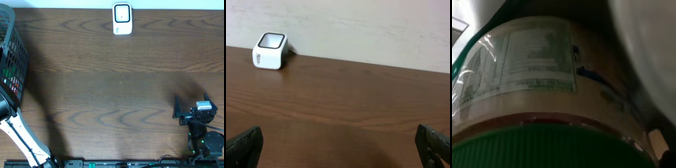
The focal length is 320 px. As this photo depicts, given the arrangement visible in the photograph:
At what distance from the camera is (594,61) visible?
3.71 inches

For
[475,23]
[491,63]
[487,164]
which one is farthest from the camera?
[475,23]

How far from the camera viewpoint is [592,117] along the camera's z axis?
7.4 cm

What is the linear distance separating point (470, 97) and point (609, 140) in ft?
0.119

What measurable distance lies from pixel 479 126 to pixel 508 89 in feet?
0.038

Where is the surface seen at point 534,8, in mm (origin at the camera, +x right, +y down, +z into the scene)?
(-11, -27, 115)

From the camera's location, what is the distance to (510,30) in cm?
10.6

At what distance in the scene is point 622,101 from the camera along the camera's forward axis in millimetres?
87

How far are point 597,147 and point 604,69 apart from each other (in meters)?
0.031

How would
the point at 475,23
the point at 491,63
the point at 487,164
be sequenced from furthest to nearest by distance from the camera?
1. the point at 475,23
2. the point at 491,63
3. the point at 487,164

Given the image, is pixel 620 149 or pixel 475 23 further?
pixel 475 23

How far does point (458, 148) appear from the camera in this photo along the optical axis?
7.0 cm

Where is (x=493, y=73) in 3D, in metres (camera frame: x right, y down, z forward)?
(-0.019, -0.003, 0.086)

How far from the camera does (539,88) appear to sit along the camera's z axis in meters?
0.078

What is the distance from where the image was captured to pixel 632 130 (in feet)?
0.262

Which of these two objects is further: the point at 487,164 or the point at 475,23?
the point at 475,23

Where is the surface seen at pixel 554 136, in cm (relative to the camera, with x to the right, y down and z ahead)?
(-0.2, 1.1, 6.7)

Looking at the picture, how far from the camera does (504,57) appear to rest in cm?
9.1

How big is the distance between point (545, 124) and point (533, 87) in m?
0.012

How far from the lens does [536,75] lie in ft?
0.268
